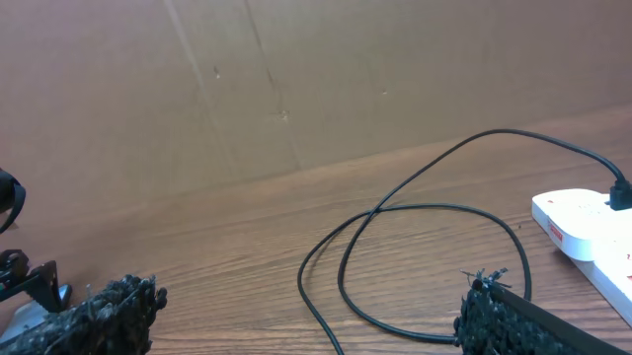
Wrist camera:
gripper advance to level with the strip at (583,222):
6 inches
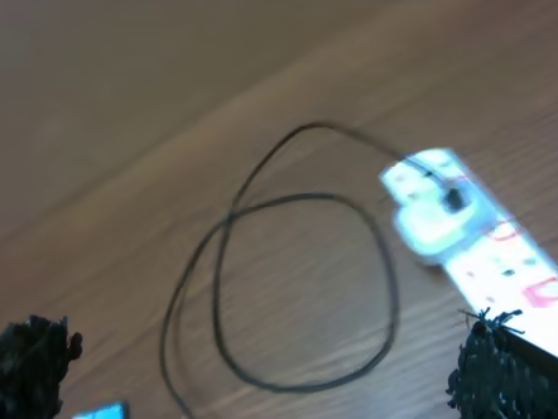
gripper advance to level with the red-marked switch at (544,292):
6 inches
